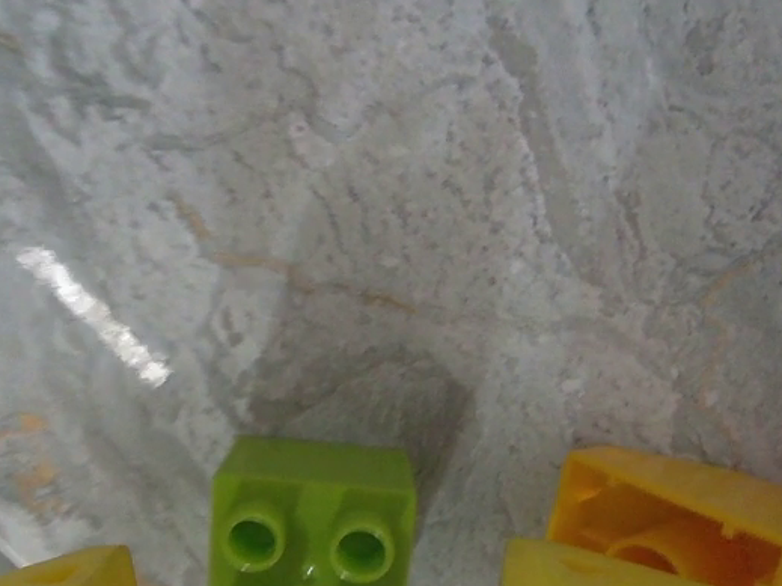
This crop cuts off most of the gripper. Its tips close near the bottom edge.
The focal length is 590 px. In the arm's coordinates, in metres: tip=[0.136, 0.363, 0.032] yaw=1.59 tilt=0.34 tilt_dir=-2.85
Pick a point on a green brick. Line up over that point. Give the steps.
Green brick: pixel (312, 531)
Spot straight below the gripper: (319, 569)
Offset right in the picture ≈ -0.001 m
Offset up in the picture ≈ 0.008 m
Picture right, in the arm's axes = (cos(yaw), sin(yaw)) = (cos(1.59), sin(1.59)) = (-0.019, 1.000)
Picture up, in the arm's axes = (-sin(yaw), cos(yaw)) = (-1.000, -0.019)
Move = offset right * picture right + offset up * picture up = -0.001 * (-0.019, 1.000) + 0.008 * (-1.000, -0.019) = (-0.008, -0.001) m
New position = tip + move = (0.136, 0.363) + (-0.008, -0.001) = (0.128, 0.362) m
Length of the move = sqrt((-0.008)^2 + (-0.001)^2) = 0.008 m
Lined up to begin with (within 0.02 m)? 0.008 < 0.02, so yes
